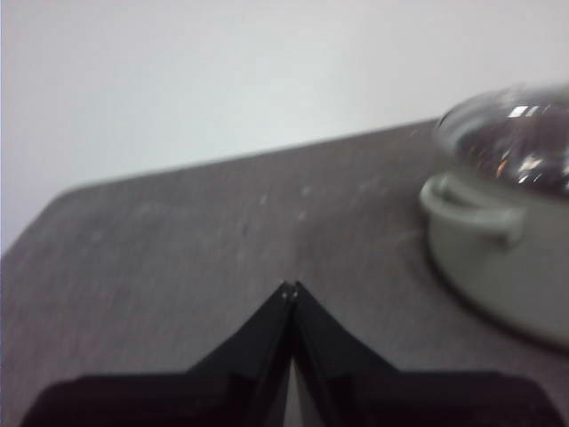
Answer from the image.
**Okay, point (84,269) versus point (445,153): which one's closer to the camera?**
point (445,153)

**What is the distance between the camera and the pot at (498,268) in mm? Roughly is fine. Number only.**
285

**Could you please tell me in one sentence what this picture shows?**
A dark gripper reaches over a grey surface, with a grey pot-like container partly visible at the right edge.

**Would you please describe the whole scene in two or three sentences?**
The view looks across a mostly bare, dark grey surface with a pale, plain background behind it. On the right, a light grey pot-like container with a side handle and a shiny, dark top is cut off by the edge of the picture. Dark gripper parts extend into view from the bottom.

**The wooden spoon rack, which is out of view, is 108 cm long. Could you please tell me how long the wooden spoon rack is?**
The wooden spoon rack is 108 cm long.

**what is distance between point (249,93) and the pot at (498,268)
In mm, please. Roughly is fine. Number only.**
552

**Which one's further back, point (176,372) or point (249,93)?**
point (249,93)

